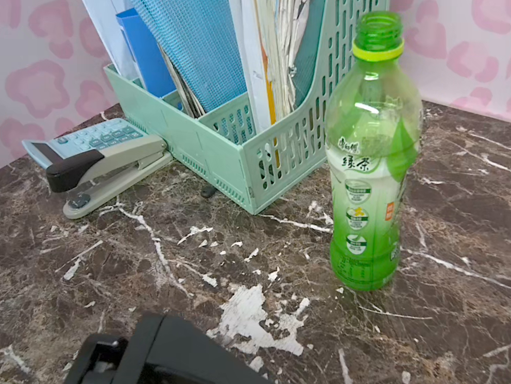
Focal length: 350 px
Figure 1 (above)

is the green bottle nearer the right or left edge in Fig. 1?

Right

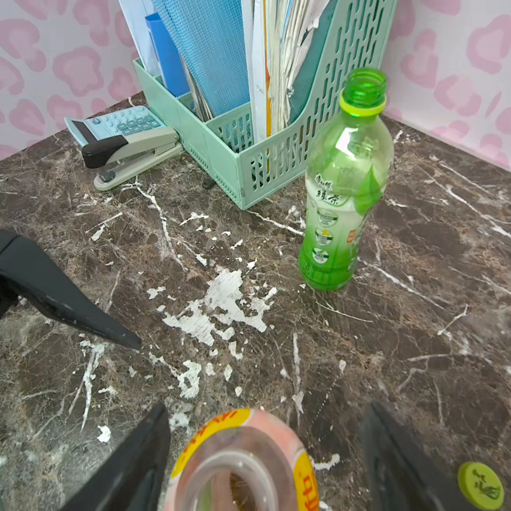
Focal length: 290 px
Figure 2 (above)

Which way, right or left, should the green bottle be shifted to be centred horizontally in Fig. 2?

Left

